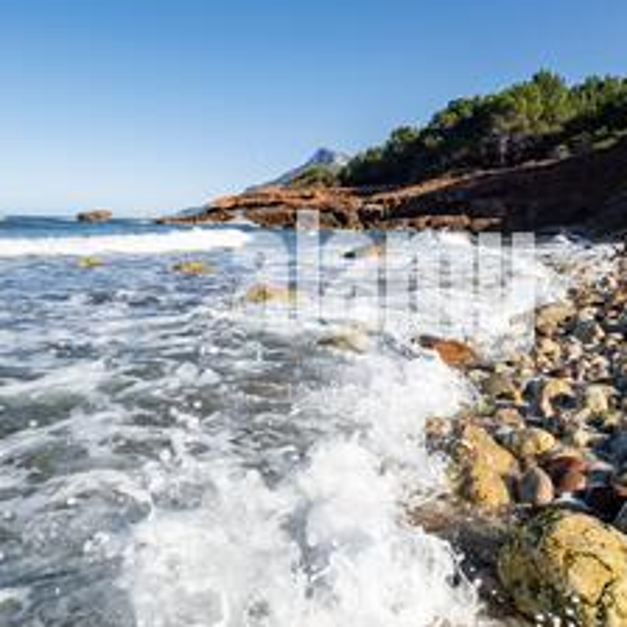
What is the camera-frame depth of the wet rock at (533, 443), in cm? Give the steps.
Edge pixels: (508, 446), (557, 446)
Actual span parallel to the image plane ≈ 31.6 cm
Apparent span = 557 - 508 = 49 px
Focal length ≈ 670 px
Depth = focal length · actual span / apparent span = 670 · 31.6 / 49 = 432.1 cm
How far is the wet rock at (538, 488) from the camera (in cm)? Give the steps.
Edge pixels: (535, 466), (535, 506)
Actual span parallel to the image plane ≈ 22.6 cm
Apparent span = 506 - 466 = 40 px
Depth = focal length · actual span / apparent span = 670 · 22.6 / 40 = 378.6 cm
